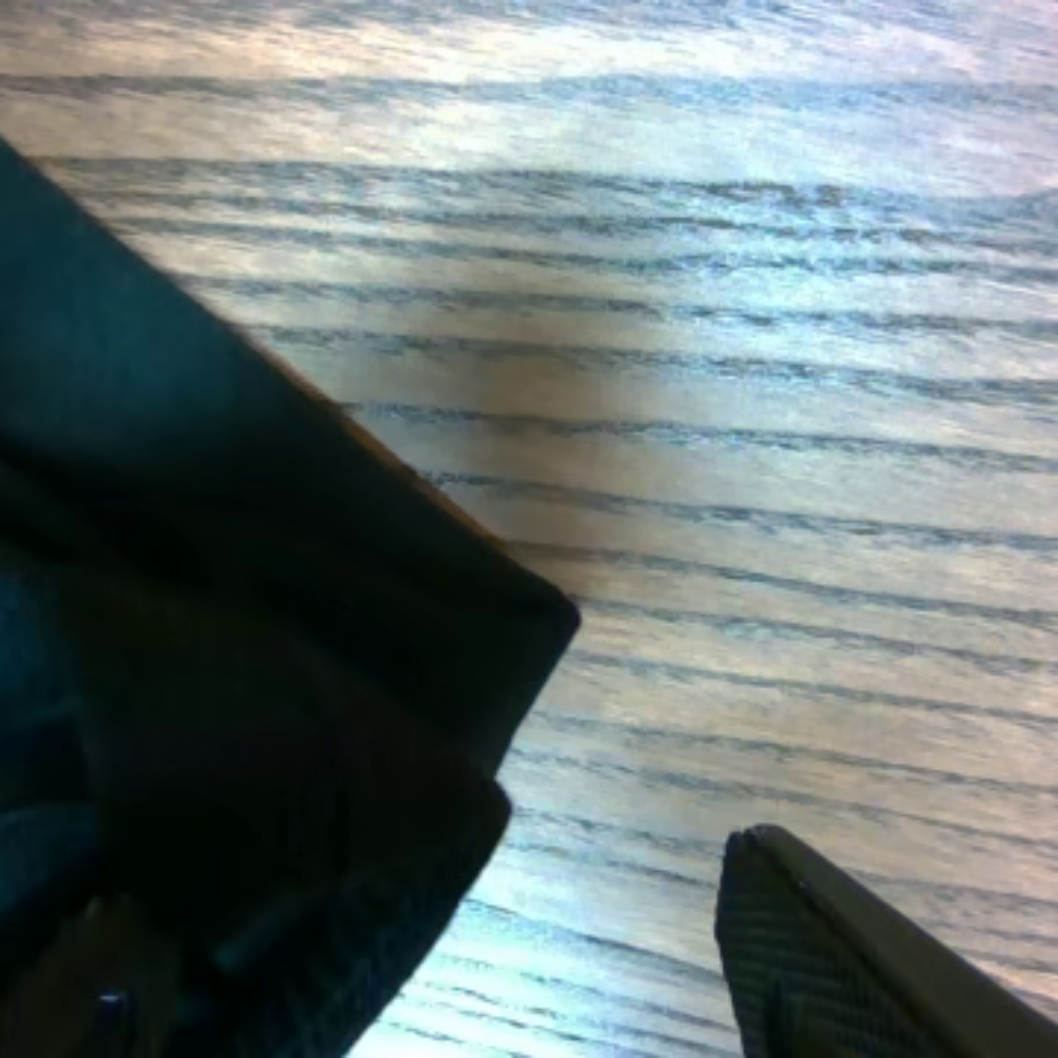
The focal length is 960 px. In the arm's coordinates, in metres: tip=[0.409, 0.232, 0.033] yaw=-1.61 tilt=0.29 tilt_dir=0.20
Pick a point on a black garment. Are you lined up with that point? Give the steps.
Black garment: at (10, 633)
Spot straight below the gripper: (457, 813)
Offset right in the picture ≈ -0.063 m
Offset up in the picture ≈ 0.015 m
Picture right, in the arm's axes = (cos(yaw), sin(yaw)) = (cos(-1.61), sin(-1.61)) = (-0.039, -0.999)
Picture up, in the arm's axes = (-sin(yaw), cos(yaw)) = (0.999, -0.039)
Move = offset right × picture right + offset up × picture up = -0.063 × (-0.039, -0.999) + 0.015 × (0.999, -0.039) = (0.017, 0.062) m
Goal = tip + move = (0.409, 0.232) + (0.017, 0.062) = (0.426, 0.294) m
Distance to move = √(0.017² + 0.062²) = 0.064 m
Lined up (within 0.02 m)? 0.064 ≥ 0.02, so no
